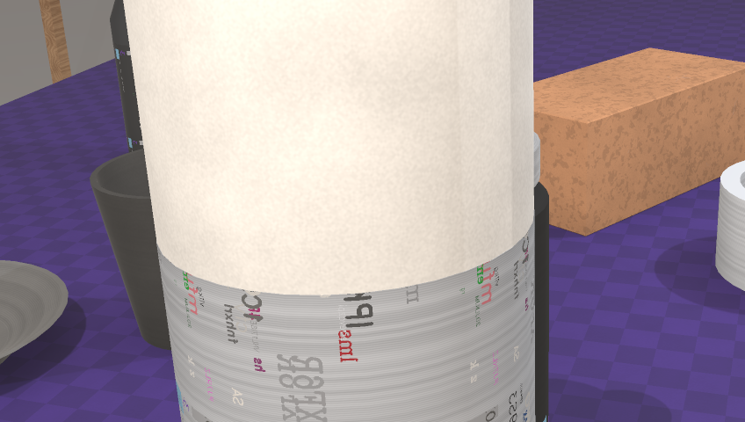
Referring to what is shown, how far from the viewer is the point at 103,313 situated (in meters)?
0.57

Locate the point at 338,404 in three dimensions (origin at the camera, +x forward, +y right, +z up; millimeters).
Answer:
(222, -7, -40)

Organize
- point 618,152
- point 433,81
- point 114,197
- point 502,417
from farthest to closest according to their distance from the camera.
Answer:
point 618,152 > point 114,197 > point 502,417 > point 433,81

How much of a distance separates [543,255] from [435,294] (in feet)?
0.39

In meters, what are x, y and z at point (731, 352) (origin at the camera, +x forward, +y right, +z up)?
(0.494, 0.164, -0.065)

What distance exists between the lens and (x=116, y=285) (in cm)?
60.4

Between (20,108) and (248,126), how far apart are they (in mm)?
840

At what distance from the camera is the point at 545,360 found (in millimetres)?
343

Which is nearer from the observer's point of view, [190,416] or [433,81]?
[433,81]

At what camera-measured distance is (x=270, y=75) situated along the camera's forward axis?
0.20 metres

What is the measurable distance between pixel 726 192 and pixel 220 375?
391mm

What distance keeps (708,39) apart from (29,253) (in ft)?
2.38

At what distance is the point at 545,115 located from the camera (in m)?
0.63

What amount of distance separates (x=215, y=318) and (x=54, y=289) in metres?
0.36

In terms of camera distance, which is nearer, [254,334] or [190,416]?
[254,334]

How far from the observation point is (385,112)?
0.20 m

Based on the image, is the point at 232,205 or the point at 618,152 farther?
the point at 618,152

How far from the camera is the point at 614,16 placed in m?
1.22

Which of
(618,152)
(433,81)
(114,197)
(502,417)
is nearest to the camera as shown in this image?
(433,81)

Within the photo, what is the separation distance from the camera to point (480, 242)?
0.22m

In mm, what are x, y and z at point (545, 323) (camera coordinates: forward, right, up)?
(339, 54, -35)

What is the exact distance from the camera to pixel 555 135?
626 millimetres

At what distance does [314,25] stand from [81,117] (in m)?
0.79
